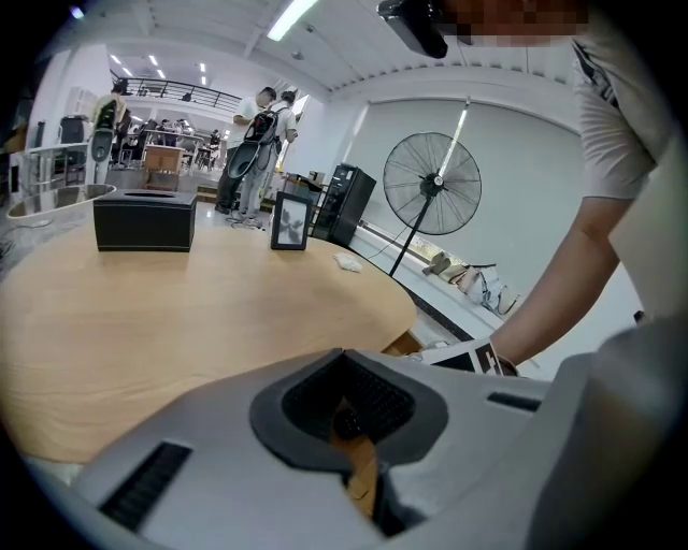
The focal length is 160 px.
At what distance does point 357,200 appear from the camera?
191.0cm

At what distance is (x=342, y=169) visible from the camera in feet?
5.88

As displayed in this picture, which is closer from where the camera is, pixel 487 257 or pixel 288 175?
pixel 487 257

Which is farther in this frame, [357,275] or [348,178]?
[348,178]

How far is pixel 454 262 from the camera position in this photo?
1.45 m

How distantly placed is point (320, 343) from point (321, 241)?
1.630 feet

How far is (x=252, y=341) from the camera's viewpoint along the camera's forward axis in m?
0.18

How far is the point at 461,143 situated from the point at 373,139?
138.7cm

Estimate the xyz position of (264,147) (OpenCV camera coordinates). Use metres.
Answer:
(-0.865, -1.355, 1.456)

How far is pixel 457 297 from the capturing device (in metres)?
1.33

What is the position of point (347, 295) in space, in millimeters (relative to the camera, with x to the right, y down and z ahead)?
(11, 61, 356)

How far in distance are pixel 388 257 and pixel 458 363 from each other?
1879 millimetres

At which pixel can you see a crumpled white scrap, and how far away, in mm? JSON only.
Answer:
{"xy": [347, 262], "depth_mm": 492}

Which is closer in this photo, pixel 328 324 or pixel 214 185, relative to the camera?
pixel 328 324

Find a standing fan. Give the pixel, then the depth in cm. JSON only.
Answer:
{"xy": [432, 184], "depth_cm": 104.0}

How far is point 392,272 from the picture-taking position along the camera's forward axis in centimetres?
139.8

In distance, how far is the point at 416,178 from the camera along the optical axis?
43.24 inches

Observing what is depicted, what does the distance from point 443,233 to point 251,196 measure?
205.2cm

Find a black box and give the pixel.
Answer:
[145, 220]

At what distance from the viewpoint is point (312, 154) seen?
9.828 feet
